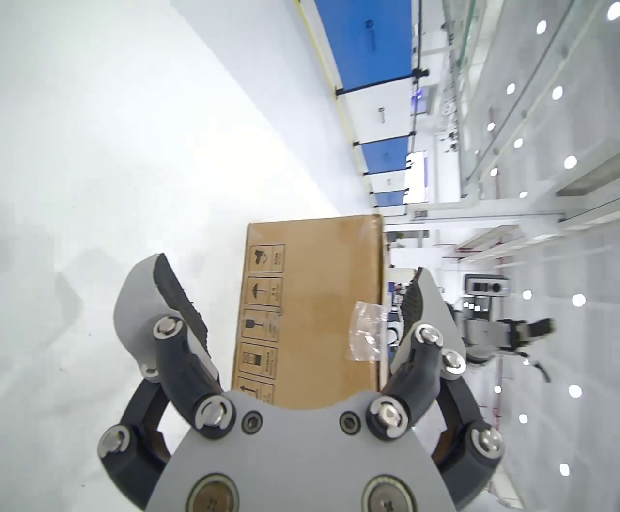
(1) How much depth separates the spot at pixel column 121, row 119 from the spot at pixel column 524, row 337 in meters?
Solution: About 0.156 metres further away.
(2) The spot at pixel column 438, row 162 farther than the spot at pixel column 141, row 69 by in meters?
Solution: That's about 6.273 metres.
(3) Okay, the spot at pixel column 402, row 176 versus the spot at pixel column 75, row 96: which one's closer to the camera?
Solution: It's the spot at pixel column 75, row 96.
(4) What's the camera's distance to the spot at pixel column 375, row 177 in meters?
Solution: Looks like 5.741 metres.
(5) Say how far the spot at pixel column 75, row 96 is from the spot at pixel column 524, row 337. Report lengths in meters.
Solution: Approximately 0.544 metres.
